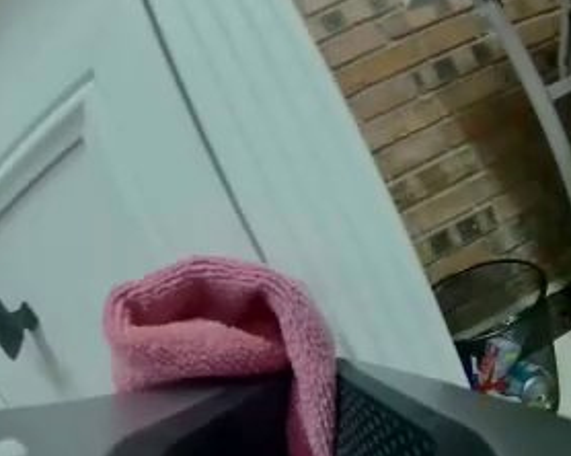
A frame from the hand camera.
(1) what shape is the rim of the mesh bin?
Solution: the rim is rounded, looking like an oval from this angle.
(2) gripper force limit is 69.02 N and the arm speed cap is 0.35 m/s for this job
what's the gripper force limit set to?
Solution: 69.02 N
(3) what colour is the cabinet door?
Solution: white
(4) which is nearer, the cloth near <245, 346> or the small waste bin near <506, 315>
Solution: The cloth
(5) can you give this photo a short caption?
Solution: folded towel held near a white cabinet
